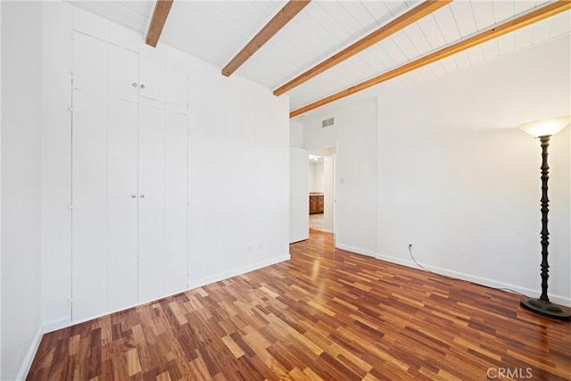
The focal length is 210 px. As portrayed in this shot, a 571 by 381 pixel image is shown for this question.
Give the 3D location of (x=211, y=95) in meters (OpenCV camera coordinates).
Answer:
(-1.06, -1.36, 2.92)

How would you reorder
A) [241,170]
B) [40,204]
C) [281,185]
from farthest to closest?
1. [281,185]
2. [241,170]
3. [40,204]

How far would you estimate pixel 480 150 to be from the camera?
2.85 metres

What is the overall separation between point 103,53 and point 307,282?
358cm

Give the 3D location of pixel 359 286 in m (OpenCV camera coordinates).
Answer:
(1.01, 1.31, 2.79)

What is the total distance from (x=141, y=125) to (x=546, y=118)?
14.9ft

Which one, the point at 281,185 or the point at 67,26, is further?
the point at 281,185

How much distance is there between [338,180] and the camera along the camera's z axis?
15.3 ft

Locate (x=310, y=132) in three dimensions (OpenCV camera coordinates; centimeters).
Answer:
(64, -150, 533)

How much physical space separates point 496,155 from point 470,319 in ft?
6.90

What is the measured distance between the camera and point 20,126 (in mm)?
1422

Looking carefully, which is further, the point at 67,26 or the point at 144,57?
the point at 144,57

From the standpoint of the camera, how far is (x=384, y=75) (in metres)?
3.10

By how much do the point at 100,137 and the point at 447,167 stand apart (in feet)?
14.7

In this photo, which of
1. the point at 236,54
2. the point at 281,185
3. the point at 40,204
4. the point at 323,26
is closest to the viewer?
the point at 40,204

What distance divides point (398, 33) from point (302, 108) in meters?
2.39

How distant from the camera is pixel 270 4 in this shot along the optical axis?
195 cm

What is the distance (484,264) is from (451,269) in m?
0.39

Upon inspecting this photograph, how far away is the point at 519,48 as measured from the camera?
252 centimetres

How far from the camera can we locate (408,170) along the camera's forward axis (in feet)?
11.6

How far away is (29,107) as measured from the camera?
1.58m

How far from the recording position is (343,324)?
2006 mm
